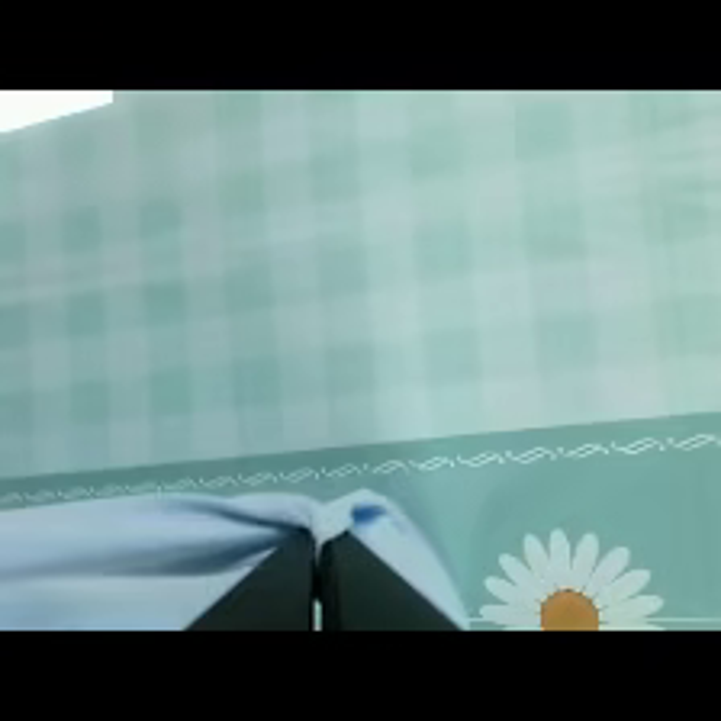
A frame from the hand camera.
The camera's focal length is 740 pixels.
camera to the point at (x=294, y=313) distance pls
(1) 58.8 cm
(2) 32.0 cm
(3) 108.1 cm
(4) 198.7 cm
(1) 58.8 cm
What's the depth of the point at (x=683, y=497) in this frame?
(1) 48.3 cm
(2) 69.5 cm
(1) 48.3 cm
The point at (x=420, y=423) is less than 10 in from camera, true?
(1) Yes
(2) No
(2) No
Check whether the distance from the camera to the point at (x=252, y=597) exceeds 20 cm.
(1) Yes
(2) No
(2) No
